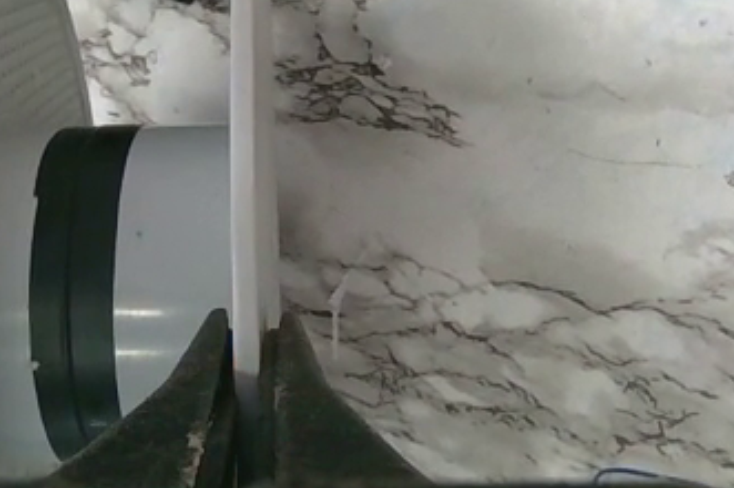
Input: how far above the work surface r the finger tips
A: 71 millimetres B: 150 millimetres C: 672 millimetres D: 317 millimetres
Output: B: 150 millimetres
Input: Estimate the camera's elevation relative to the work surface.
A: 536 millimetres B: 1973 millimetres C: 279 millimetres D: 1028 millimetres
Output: C: 279 millimetres
